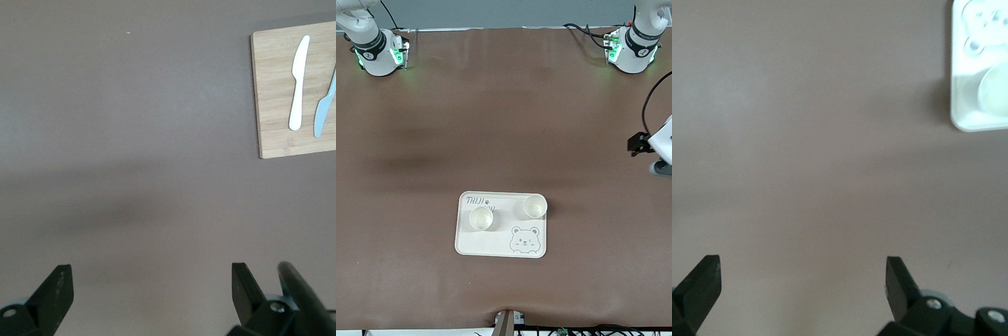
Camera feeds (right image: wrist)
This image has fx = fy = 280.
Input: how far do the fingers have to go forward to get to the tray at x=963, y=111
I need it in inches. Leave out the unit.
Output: 12.1
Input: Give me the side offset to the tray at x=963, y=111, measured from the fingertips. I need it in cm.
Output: right by 24.5
